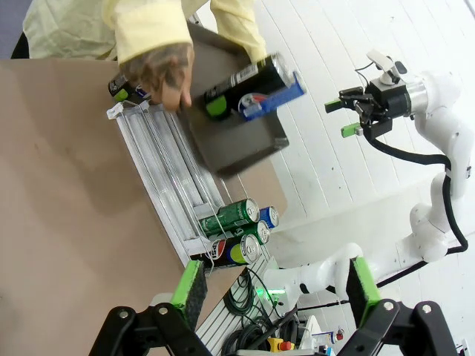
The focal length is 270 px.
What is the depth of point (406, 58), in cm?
144.9
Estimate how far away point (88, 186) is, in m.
0.394
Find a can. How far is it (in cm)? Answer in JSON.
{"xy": [241, 213], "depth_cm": 51.8}
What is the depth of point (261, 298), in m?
0.961
